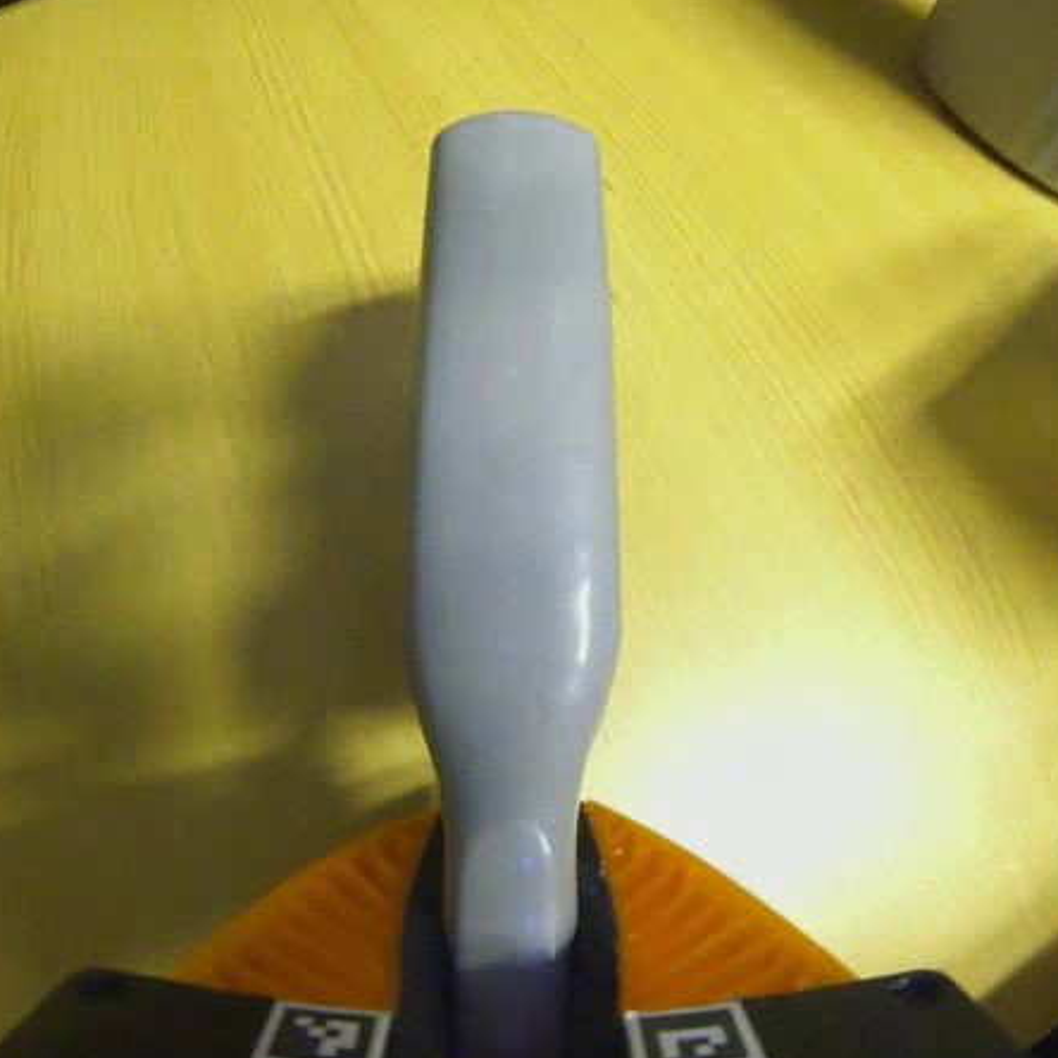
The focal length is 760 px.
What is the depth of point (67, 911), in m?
0.140
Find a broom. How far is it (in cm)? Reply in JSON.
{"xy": [518, 437], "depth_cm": 10.8}
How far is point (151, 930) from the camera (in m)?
0.143
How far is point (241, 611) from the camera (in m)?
0.178
